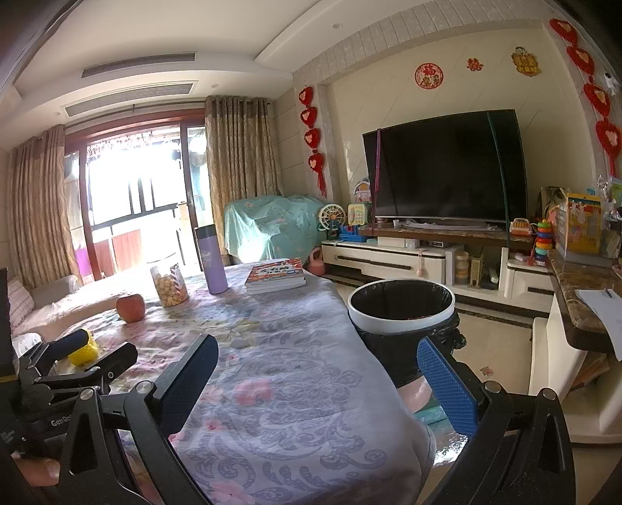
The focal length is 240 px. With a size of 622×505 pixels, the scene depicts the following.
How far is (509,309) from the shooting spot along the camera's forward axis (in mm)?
952

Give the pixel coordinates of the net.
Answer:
[84,352]

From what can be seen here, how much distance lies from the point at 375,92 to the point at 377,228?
1.157 metres

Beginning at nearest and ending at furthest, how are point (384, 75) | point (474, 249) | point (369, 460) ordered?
point (369, 460), point (474, 249), point (384, 75)

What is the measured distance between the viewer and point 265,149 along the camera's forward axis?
2557 millimetres

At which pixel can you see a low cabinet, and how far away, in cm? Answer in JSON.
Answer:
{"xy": [408, 258], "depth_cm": 140.3}

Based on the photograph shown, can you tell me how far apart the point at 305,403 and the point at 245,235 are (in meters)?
2.027

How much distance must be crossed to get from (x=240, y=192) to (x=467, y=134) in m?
2.227

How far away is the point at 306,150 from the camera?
7.171 feet

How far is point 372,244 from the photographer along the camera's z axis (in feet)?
5.403

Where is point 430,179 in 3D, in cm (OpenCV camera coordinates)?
(72.7, -54.0, 131.4)

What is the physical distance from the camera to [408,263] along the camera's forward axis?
141.0 centimetres

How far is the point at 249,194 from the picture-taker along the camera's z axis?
2.538m

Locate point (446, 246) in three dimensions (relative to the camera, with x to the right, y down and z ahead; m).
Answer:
(0.802, -0.119, 1.309)

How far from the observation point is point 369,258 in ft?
5.444

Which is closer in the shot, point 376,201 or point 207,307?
point 207,307

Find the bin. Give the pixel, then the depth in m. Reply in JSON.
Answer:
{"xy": [400, 307], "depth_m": 0.456}

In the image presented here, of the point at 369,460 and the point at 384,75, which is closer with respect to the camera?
the point at 369,460

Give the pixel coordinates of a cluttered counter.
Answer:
[579,288]

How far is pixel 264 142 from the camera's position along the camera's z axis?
253.0 centimetres

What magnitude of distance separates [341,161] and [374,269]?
42.23 inches
